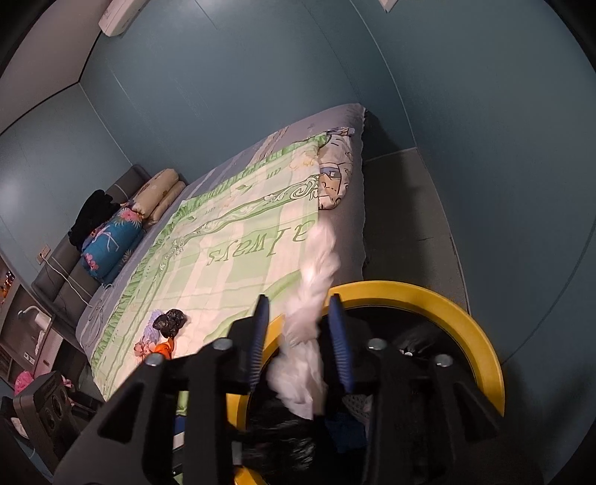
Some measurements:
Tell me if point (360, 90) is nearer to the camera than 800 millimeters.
no
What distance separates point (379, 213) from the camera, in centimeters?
113.5 centimeters
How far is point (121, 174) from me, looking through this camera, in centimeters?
201.1 centimeters
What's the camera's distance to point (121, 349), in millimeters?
561 millimeters
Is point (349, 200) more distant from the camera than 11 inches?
yes
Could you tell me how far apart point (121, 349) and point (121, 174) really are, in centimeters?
236.8 centimeters
